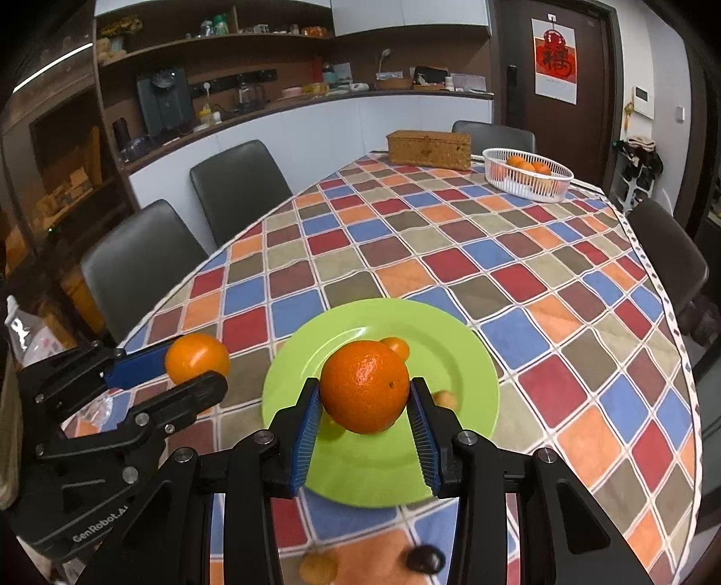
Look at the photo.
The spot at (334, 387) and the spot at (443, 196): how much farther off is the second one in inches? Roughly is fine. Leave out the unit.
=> 18
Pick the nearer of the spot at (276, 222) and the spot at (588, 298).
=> spot at (588, 298)
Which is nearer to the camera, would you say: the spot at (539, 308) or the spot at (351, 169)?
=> spot at (539, 308)
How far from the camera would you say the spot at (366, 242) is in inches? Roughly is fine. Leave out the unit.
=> 18
